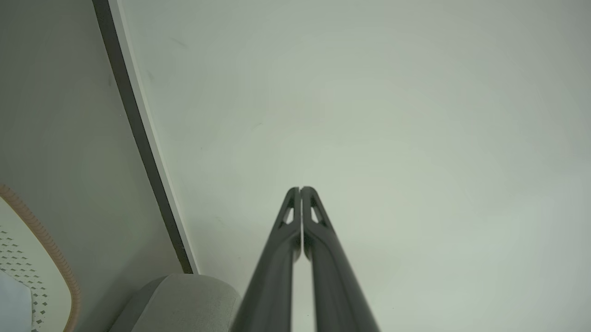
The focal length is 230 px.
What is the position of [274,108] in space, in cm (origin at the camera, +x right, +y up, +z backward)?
(-5.8, 18.4, -60.8)

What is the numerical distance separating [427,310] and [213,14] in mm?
1366

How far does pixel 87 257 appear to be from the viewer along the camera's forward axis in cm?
51.2

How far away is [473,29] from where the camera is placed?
0.500 metres

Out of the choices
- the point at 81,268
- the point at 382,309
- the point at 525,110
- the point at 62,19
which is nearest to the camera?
the point at 62,19

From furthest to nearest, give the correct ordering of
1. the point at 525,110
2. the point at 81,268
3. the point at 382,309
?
the point at 382,309
the point at 525,110
the point at 81,268

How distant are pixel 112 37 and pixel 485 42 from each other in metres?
0.900

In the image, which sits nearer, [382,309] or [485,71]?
[485,71]

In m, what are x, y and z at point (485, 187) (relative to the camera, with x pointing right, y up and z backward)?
(0.598, -0.036, -0.695)

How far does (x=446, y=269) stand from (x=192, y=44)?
115.2cm

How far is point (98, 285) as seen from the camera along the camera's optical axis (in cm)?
53.8

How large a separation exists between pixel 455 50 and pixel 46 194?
3.101 ft

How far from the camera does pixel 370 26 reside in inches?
20.15

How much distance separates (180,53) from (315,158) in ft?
1.469

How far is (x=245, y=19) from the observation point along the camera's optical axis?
512mm

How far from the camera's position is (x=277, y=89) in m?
0.585

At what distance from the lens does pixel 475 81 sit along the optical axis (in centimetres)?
55.3

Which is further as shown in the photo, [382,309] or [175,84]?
[382,309]

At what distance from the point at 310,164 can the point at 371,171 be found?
191 millimetres

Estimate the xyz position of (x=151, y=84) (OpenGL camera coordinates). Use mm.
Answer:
(-386, 247, -587)

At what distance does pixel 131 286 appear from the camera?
2.141 feet

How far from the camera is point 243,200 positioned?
0.759 m
